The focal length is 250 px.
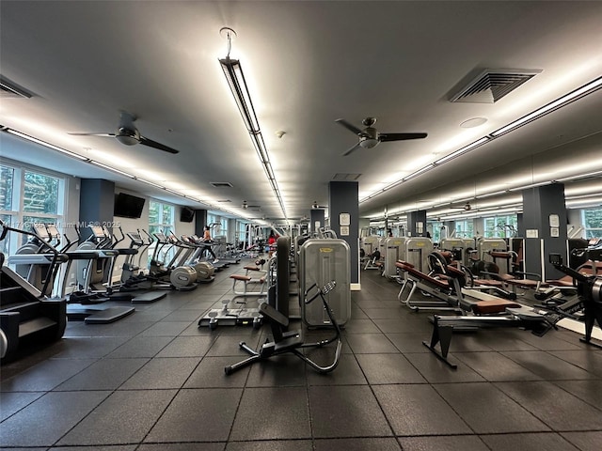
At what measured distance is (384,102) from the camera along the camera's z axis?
2.85m

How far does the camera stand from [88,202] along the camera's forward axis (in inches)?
254

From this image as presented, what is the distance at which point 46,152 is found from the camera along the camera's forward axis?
4.38 m

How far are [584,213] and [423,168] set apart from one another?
9.31 m

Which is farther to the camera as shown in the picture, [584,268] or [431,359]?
[584,268]

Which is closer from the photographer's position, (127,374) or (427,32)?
(427,32)

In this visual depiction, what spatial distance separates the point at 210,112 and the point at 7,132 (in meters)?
2.98

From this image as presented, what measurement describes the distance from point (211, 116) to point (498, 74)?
3.08m

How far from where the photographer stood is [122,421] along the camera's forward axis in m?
1.80

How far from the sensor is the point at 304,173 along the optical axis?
6020mm

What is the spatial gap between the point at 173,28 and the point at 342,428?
3139 millimetres

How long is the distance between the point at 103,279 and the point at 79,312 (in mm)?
1971

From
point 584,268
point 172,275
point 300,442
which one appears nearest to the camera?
point 300,442

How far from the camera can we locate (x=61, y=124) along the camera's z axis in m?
3.42

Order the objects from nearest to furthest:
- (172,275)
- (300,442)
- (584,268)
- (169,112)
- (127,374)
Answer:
(300,442), (127,374), (169,112), (584,268), (172,275)

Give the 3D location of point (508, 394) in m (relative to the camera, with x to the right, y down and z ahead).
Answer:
(1.76, 1.44, 2.11)

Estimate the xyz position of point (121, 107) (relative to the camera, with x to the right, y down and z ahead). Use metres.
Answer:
(-2.12, -1.40, 2.93)

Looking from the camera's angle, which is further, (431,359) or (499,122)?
(499,122)

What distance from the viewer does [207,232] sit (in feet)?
32.4

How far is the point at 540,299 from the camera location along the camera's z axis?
4695 millimetres

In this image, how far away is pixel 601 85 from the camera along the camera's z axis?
7.82ft

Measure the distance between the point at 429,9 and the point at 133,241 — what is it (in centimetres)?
652

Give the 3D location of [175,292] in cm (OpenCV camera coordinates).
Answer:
(-301, 161, 594)
